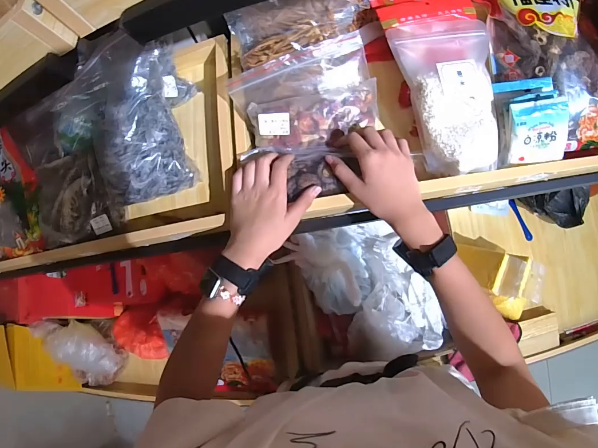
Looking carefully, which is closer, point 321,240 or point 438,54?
point 438,54

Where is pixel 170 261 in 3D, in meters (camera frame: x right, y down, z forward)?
(-0.304, 0.088, 0.789)

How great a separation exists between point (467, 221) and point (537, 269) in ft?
0.731

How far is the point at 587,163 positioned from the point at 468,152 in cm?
21.9

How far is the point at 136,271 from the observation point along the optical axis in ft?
2.582

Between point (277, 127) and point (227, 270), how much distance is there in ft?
0.641

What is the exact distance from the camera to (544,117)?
36.1 centimetres

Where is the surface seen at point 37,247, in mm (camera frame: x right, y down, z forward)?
(-521, 48, 555)

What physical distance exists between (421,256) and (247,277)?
0.670 feet

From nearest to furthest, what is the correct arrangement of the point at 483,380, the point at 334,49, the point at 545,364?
the point at 483,380 → the point at 334,49 → the point at 545,364

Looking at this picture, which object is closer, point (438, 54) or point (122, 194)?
point (438, 54)

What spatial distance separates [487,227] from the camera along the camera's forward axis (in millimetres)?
805

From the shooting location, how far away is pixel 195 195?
0.543 metres

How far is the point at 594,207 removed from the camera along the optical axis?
2.400ft

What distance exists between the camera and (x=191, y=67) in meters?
0.582

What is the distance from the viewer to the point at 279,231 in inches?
17.30

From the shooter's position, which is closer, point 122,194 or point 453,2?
point 453,2

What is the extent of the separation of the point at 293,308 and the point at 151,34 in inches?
27.63

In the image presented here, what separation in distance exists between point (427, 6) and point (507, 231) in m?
0.627

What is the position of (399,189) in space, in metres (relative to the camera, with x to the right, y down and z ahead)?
(0.117, -0.040, 0.396)

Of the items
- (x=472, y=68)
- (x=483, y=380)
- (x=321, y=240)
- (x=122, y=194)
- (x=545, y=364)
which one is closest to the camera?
(x=483, y=380)

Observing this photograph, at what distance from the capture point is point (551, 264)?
0.746 metres

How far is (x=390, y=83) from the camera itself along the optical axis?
0.508 m
